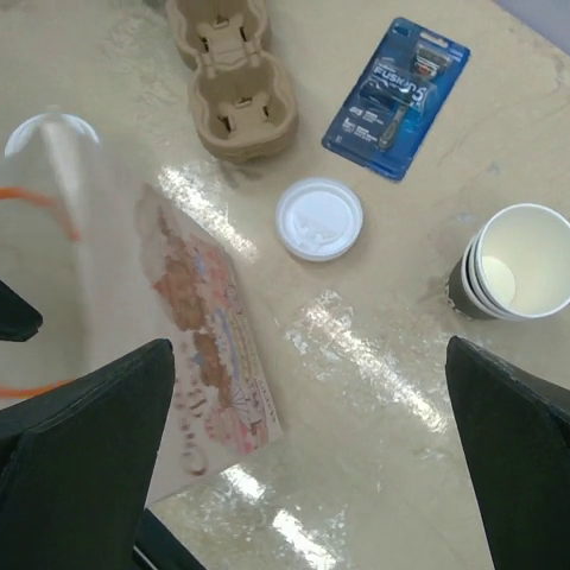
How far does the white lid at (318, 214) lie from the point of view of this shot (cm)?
Approximately 51.0 centimeters.
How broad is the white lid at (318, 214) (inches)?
Approximately 3.6 inches.
